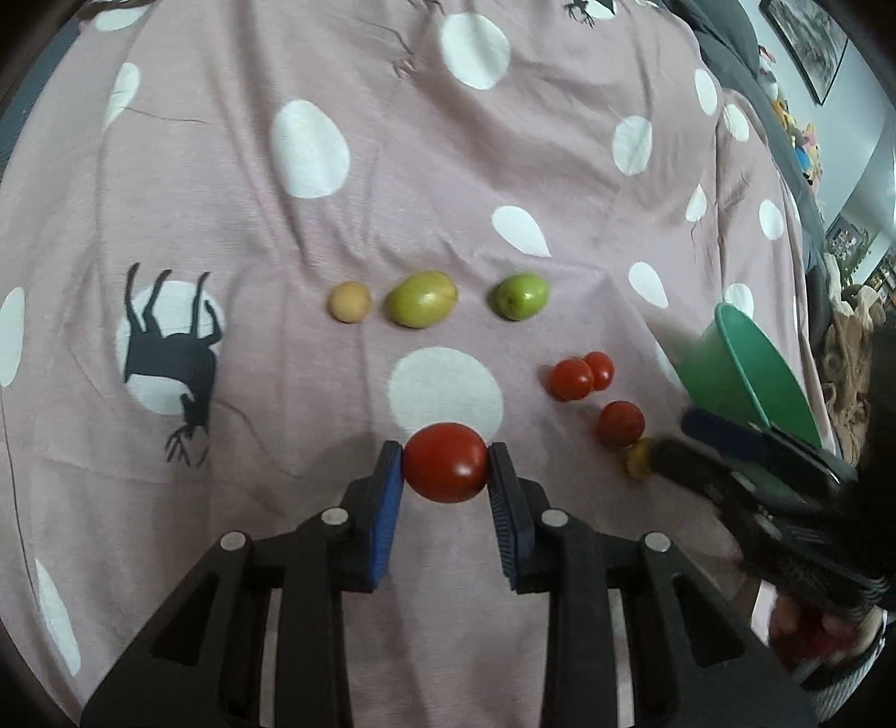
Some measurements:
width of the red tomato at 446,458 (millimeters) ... 29
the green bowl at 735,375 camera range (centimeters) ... 17.3
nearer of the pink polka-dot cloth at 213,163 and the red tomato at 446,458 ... red tomato
